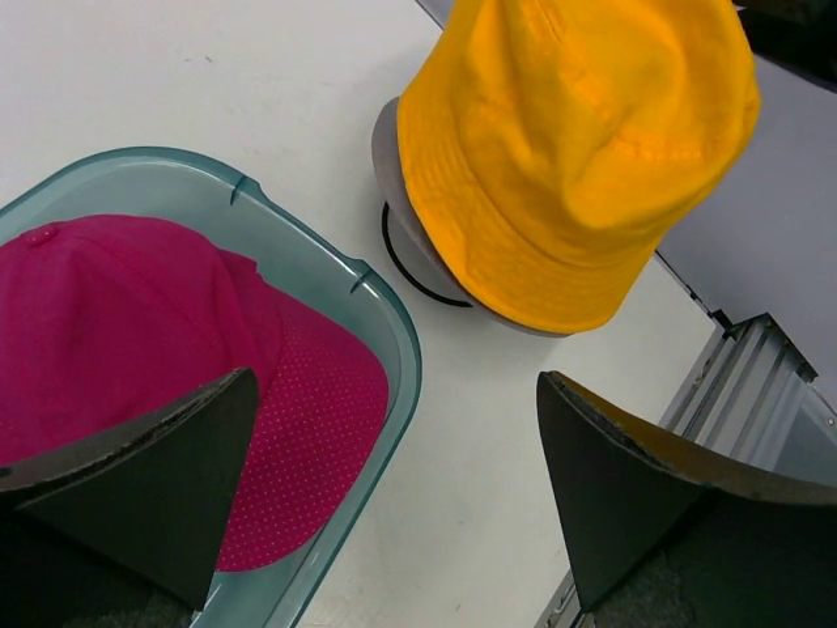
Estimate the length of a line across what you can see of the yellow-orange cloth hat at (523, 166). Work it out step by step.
Actual span ≈ 16.9 cm
Endpoints: (402, 166), (729, 166)
Span in the image = 729 - 402 = 327 px
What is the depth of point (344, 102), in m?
0.489
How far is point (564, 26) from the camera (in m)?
0.234
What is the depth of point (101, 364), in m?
0.235
